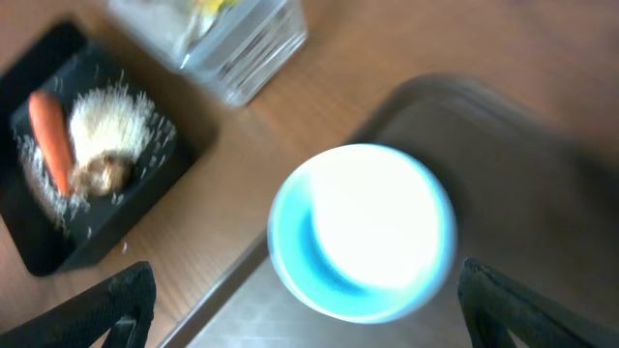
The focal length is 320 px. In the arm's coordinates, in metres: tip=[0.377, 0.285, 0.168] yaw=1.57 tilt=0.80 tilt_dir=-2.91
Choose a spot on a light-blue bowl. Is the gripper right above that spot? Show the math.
Light-blue bowl: at (360, 304)
Where the gripper would land: (356, 285)
Offset right in the picture ≈ 0.004 m
Offset up in the picture ≈ -0.012 m
Picture right, in the arm's axes = (cos(yaw), sin(yaw)) = (cos(1.57), sin(1.57)) = (0.001, 1.000)
Picture up, in the arm's axes = (-sin(yaw), cos(yaw)) = (-1.000, 0.001)
Move = offset right × picture right + offset up × picture up = 0.004 × (0.001, 1.000) + (-0.012) × (-1.000, 0.001) = (0.012, 0.004) m
New position = tip + move = (0.377, 0.285) + (0.012, 0.004) = (0.389, 0.289) m
Length of the move = √(0.012² + 0.004²) = 0.013 m
Lined up (within 0.02 m)? 0.013 < 0.02, so yes
